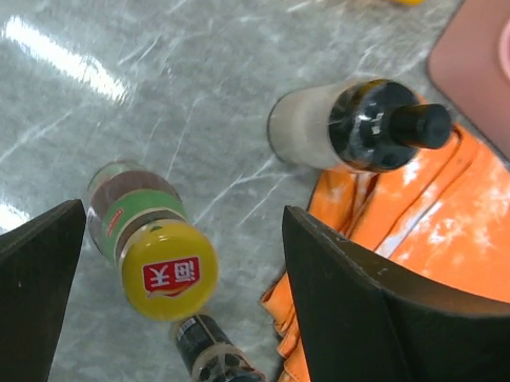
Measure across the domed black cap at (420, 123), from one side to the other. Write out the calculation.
True size: about 2.3 cm
Edges: (420, 105), (420, 147)
Size in the image = 147 - 105 = 42 px
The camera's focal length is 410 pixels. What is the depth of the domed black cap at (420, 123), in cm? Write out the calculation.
Depth = focal length * true size / size in the image = 410 * 2.3 / 42 = 22.5 cm
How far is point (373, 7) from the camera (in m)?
0.369
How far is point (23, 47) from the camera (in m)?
0.292
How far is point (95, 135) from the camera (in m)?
0.310
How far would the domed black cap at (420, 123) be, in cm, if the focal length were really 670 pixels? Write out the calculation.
Depth = focal length * true size / size in the image = 670 * 2.3 / 42 = 36.7 cm
